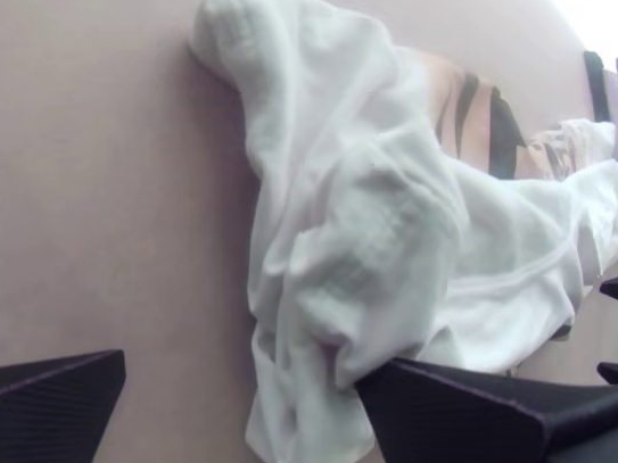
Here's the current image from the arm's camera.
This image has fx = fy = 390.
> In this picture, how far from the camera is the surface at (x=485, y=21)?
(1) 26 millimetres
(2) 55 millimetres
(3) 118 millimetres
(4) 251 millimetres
4
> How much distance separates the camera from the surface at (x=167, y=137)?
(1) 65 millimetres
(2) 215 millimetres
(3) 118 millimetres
3
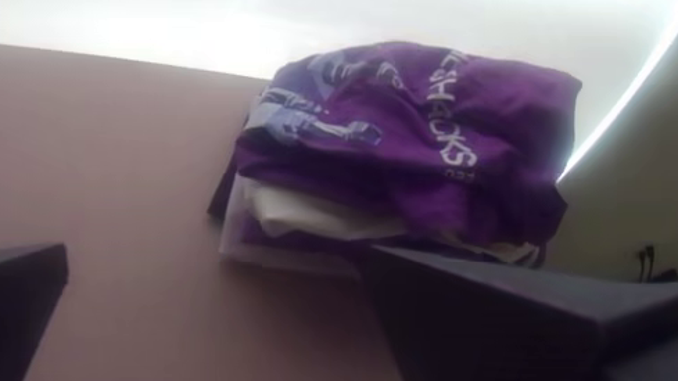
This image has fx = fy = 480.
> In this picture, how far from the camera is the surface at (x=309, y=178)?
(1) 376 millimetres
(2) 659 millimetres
1
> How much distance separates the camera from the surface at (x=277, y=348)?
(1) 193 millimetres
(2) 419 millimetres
2
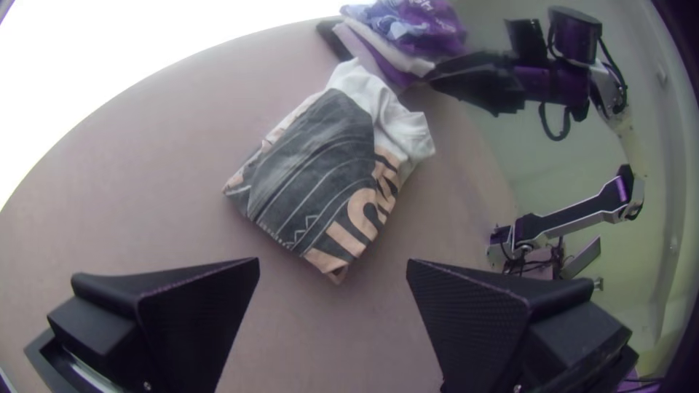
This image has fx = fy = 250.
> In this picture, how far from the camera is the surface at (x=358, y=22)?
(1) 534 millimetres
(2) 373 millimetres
2
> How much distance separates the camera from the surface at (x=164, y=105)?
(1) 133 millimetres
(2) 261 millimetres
2
